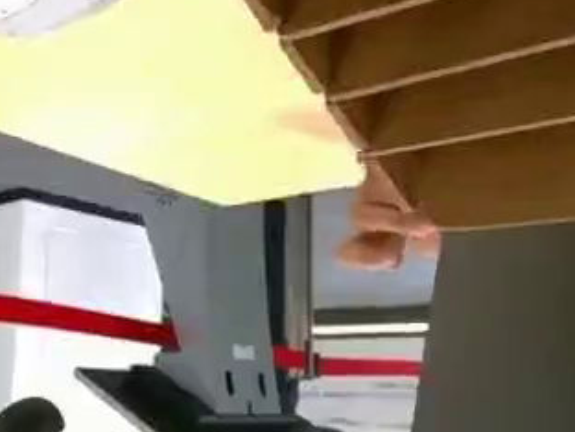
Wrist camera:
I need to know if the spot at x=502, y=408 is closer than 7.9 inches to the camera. No.
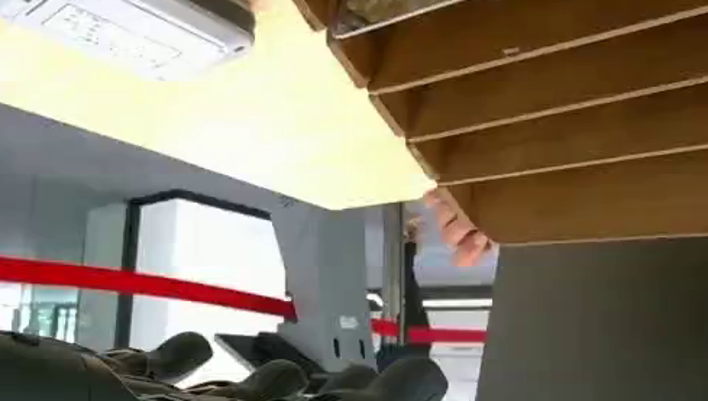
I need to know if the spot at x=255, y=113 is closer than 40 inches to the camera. Yes.
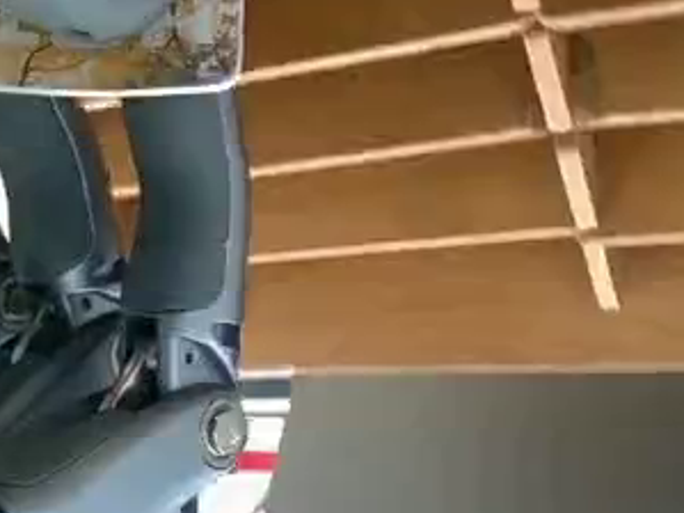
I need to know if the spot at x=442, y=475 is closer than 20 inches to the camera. Yes.
